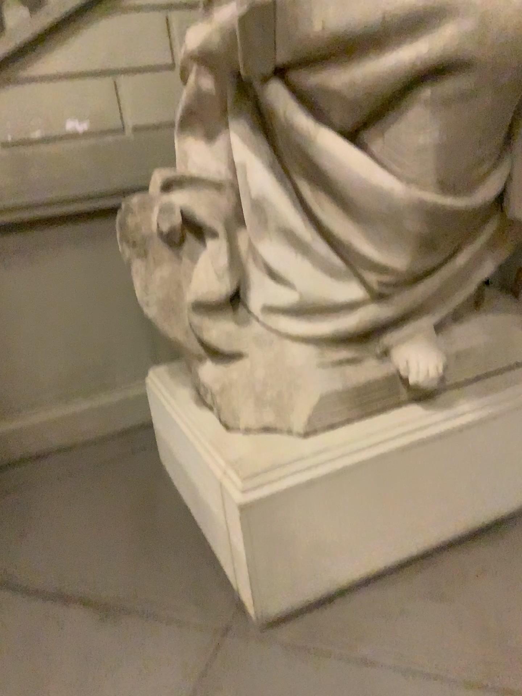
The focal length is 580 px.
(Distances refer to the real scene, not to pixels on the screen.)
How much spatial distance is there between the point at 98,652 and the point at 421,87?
6.15 ft

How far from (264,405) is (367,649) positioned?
0.78m

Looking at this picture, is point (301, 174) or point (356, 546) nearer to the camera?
point (301, 174)

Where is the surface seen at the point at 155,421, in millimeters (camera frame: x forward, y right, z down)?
(2561, -464, 359)

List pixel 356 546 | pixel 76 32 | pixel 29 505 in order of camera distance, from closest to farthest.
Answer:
pixel 356 546 < pixel 29 505 < pixel 76 32

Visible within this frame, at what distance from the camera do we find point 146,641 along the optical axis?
180 centimetres

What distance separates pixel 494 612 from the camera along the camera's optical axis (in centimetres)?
173

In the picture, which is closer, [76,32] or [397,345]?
[397,345]

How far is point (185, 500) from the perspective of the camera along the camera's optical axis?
237 cm

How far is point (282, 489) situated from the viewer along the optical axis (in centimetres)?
171

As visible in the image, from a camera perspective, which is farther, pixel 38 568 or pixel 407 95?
pixel 38 568

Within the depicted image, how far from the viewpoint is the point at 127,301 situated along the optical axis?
3105 mm

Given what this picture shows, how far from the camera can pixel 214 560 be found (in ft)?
6.90

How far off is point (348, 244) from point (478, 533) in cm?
113

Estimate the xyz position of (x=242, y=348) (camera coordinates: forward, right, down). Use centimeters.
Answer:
(197, -6, 3)

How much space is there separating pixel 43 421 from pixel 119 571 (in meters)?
1.16

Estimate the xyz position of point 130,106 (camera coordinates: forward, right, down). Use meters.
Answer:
(3.18, -0.71, -1.29)

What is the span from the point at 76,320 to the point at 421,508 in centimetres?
195

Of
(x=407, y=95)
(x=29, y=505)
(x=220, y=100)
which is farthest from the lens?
(x=29, y=505)

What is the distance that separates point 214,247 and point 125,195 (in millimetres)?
1316

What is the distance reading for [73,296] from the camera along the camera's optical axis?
2.97 meters

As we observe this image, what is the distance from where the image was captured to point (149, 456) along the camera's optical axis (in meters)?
2.77

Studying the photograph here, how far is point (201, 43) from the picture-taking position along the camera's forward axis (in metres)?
1.91
